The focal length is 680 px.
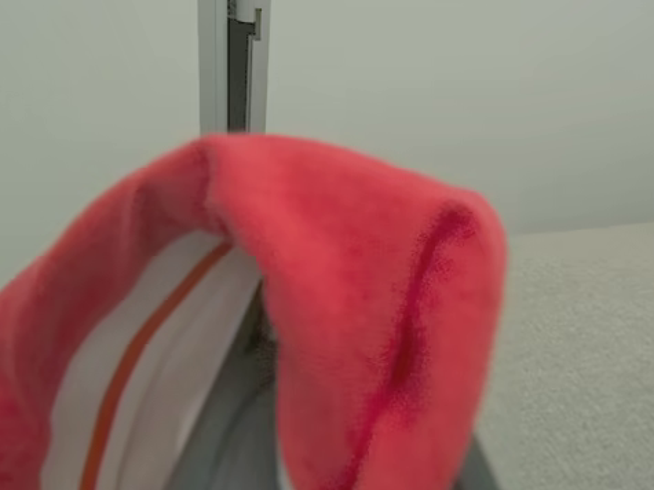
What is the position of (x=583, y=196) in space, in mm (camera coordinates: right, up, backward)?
(369, 71, -964)

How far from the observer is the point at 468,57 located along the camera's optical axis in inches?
31.65

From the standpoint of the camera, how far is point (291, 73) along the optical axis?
29.59 inches

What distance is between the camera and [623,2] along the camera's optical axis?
0.83 m

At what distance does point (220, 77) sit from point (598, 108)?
50.9cm

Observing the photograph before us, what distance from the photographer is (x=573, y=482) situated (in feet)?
1.03

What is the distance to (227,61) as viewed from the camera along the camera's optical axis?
728mm

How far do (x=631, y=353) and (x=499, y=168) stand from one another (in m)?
0.52

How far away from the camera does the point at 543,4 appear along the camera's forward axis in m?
0.80

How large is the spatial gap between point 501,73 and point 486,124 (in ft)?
0.22

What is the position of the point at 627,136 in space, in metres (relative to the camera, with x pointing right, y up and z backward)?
(0.422, 0.153, -0.936)

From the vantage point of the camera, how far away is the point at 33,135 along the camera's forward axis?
0.69 meters

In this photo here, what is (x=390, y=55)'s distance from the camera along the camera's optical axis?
776mm

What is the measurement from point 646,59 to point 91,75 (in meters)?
0.70

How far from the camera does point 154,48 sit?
0.69m

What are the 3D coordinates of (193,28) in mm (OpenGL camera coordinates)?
(-139, 225, -695)
